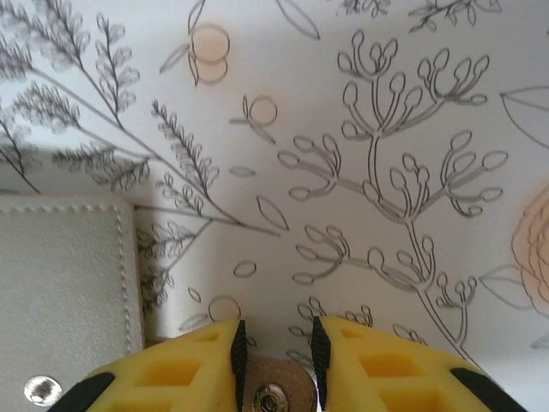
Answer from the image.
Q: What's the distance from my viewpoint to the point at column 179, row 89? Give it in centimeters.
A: 8.3cm
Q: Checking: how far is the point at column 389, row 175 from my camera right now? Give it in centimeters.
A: 8.4cm
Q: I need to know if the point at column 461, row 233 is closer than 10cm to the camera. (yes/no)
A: yes
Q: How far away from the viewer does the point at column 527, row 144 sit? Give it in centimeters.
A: 8.1cm
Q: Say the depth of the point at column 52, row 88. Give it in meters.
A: 0.085m
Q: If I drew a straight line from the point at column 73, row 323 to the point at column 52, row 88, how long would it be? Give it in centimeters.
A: 6.6cm
